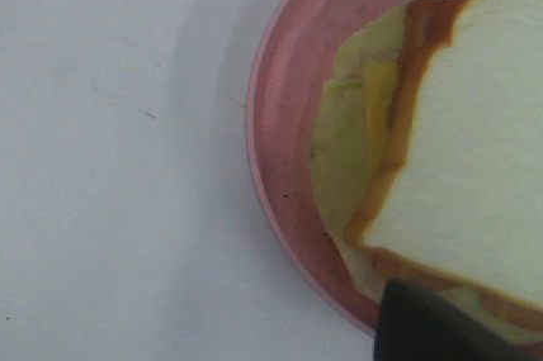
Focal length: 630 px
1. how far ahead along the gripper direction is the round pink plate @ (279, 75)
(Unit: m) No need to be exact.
0.20 m
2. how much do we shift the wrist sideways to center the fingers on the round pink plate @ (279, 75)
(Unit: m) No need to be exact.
right 0.05 m
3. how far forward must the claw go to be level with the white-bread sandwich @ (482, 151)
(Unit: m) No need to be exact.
0.14 m
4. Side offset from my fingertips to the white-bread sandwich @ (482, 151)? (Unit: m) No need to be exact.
right 0.13 m
